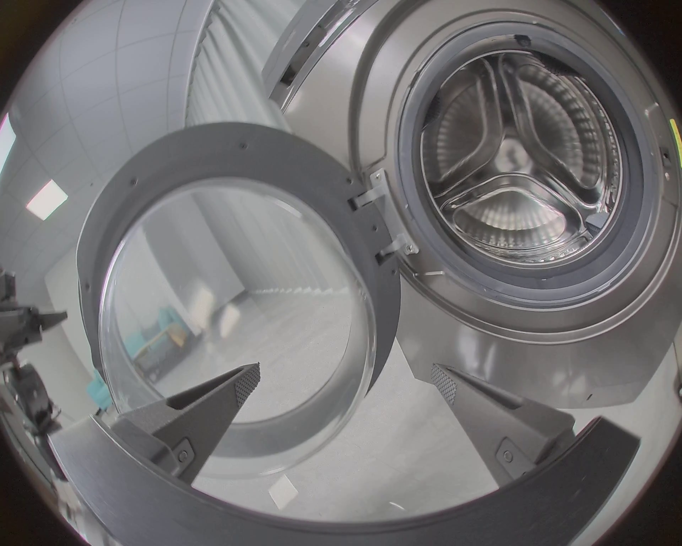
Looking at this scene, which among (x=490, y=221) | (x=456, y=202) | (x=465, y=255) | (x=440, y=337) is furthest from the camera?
(x=456, y=202)

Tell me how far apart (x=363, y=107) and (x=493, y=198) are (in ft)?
1.24

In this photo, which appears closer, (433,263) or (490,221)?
(433,263)

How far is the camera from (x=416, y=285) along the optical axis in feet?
0.94

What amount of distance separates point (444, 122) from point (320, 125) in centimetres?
32.0

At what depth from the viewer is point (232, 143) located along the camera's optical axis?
16.3cm

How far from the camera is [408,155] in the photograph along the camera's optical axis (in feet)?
0.63

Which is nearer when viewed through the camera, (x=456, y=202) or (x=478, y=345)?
(x=478, y=345)

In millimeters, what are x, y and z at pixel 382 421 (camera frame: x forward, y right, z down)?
(413, 112, 403)

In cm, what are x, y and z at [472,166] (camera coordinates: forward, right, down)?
(34.9, 31.4, -25.4)

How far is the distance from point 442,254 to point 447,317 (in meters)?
0.12

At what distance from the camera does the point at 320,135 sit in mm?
251

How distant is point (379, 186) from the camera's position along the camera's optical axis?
240mm

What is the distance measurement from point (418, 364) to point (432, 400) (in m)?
0.12

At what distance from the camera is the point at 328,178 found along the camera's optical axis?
210 millimetres

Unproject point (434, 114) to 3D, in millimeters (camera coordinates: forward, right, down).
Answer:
(169, 116, -195)

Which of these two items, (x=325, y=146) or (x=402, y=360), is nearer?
(x=325, y=146)

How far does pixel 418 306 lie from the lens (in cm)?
31.0

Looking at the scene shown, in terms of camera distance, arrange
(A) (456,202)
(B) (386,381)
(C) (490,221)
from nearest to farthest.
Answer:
(C) (490,221) < (A) (456,202) < (B) (386,381)

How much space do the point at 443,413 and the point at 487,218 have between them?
1.614ft

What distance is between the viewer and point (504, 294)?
19.0 cm

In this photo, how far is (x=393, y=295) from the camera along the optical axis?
10.08 inches

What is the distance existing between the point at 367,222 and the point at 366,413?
52.9cm
